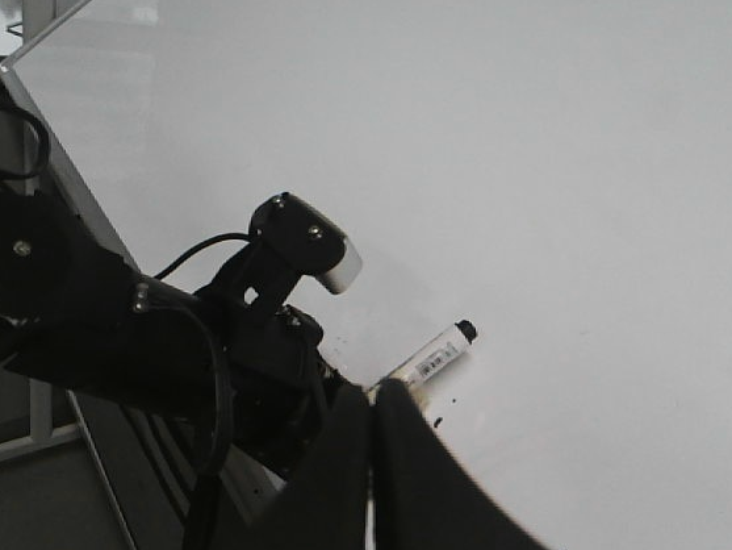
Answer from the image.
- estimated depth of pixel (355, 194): 49.5 centimetres
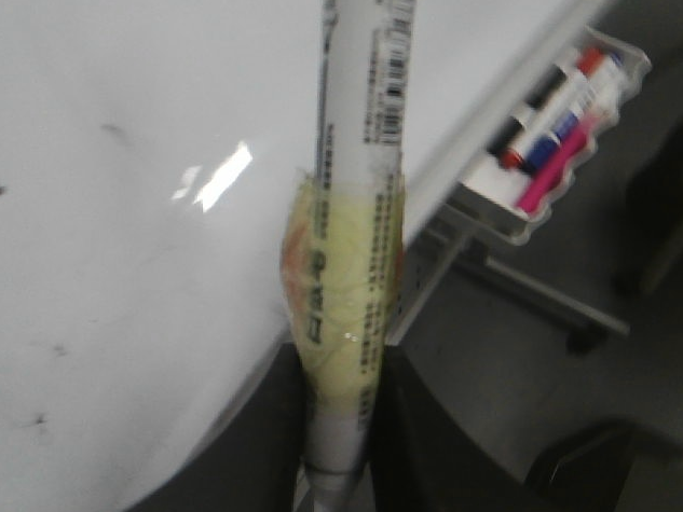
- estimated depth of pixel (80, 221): 16.5 centimetres
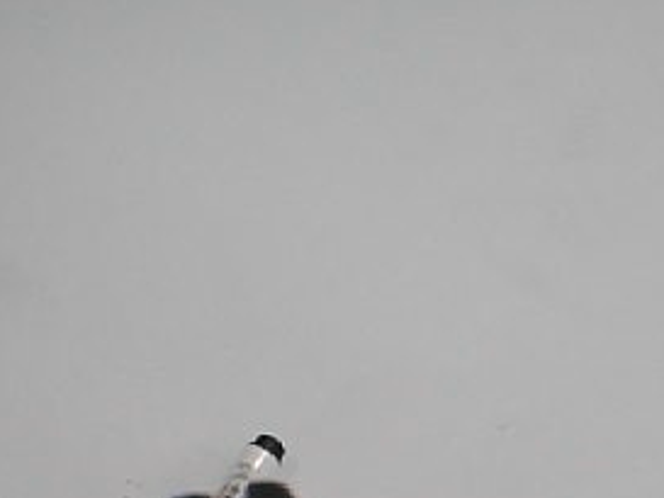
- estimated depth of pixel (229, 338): 55.1 centimetres
